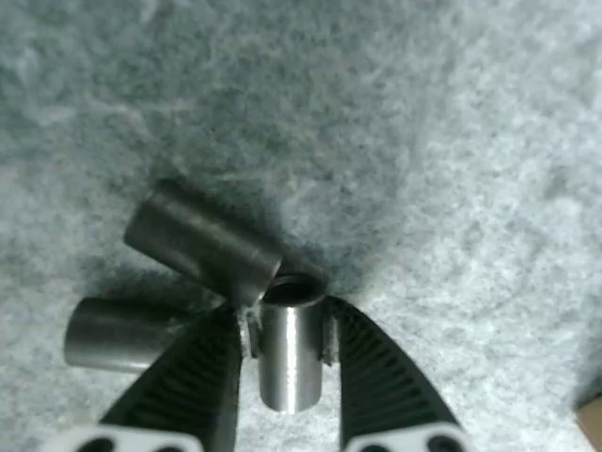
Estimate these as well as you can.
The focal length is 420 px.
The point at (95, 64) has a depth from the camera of 9.6 centimeters.
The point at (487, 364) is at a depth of 13.9 centimeters.
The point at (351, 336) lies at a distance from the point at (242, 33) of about 7.6 centimeters.
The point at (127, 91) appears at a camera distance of 9.9 centimeters.
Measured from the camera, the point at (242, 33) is 9.5 centimeters away.
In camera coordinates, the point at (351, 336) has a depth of 10.6 centimeters.
